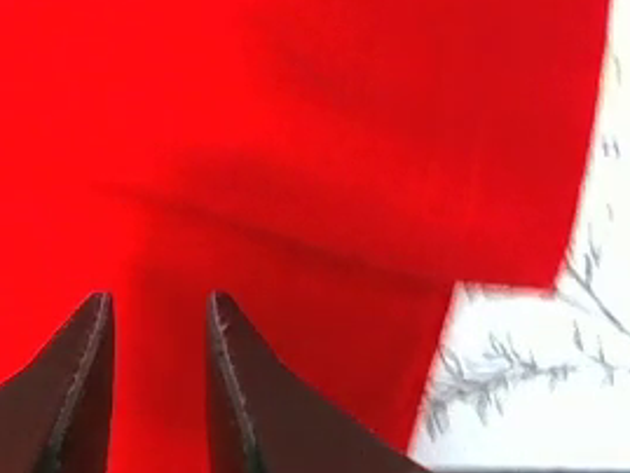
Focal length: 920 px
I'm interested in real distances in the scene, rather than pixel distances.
Operator: Find the distance between the point at (48,258) and the point at (64,106). Tell me briefly.
Robot: roughly 1.2 in
Operator: Find the distance between the point at (265,317) and the point at (158,254). Tell me briefly.
Robot: roughly 0.9 in
Operator: Find the distance between the point at (317,62) and the point at (64,235). Tell me briefly.
Robot: roughly 2.2 in
Operator: Checking: how far is the point at (48,258) from my camera right now? Tell me briefly.
Robot: Approximately 6.5 in.
Operator: Is the separation between the point at (64,235) and the camera under 3 in? Reply YES or NO.
Robot: NO
Operator: i need the depth for the point at (317,62)
Answer in a sentence.
Robot: That's 5.7 in.
Operator: Can you tell how far the point at (64,106) is from the camera? Tell me briefly.
Robot: 6.1 in.
